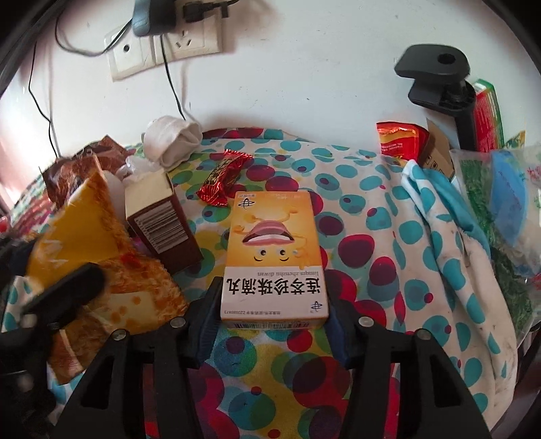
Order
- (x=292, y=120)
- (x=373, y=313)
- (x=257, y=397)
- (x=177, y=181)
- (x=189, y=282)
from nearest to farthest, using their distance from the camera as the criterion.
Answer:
(x=257, y=397) < (x=373, y=313) < (x=189, y=282) < (x=177, y=181) < (x=292, y=120)

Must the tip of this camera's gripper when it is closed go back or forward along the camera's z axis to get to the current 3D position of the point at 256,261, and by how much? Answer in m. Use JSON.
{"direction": "back", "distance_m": 0.023}

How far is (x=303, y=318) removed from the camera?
8.7 cm

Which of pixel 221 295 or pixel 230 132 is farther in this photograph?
pixel 230 132

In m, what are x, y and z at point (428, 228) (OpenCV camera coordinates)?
(0.145, -0.001, 0.149)

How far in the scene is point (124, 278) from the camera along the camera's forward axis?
0.086 metres

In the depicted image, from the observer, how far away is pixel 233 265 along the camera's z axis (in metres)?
0.104

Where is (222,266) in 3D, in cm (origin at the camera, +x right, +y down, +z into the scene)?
(-3.2, 2.5, 13.7)

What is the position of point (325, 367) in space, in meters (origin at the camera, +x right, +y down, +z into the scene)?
(0.031, 0.077, 0.094)

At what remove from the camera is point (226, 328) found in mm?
111

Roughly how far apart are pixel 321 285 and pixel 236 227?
0.057 meters

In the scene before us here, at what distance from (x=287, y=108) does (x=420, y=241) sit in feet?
0.660

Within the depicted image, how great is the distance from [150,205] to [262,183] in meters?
0.116

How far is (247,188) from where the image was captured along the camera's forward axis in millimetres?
186

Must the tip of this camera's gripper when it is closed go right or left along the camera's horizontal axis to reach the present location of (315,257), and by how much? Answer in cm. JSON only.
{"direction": "right", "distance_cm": 2.3}

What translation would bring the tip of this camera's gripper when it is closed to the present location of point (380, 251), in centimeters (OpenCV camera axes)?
(7.6, -2.1, 0.1)

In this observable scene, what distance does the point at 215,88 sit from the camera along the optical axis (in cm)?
20.3

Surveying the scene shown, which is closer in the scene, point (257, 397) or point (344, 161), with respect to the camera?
point (257, 397)

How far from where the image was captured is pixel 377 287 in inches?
4.54

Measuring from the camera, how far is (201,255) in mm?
135

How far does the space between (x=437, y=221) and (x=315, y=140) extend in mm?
176

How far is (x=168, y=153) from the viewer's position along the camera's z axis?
189 mm

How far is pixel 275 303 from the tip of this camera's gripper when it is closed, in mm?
38

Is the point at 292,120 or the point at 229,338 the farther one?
the point at 292,120

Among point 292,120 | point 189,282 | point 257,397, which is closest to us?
point 257,397

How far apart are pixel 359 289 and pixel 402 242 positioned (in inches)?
2.47
